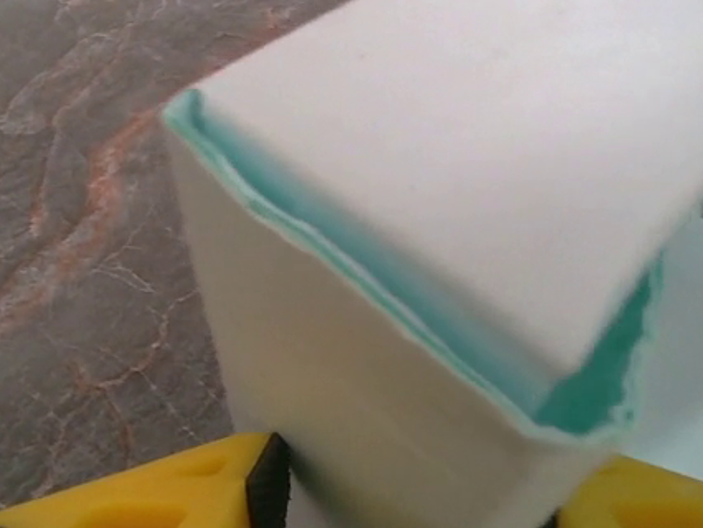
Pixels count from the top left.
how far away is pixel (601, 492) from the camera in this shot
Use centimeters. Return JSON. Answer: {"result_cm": 7.1}
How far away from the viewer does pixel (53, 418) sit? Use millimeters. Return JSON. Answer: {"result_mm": 136}
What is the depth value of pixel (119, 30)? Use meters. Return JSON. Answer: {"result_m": 0.187}
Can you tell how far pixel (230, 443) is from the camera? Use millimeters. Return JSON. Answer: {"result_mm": 87}
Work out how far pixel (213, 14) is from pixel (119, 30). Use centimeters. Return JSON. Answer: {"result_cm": 2.8}
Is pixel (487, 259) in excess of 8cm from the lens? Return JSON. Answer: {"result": false}
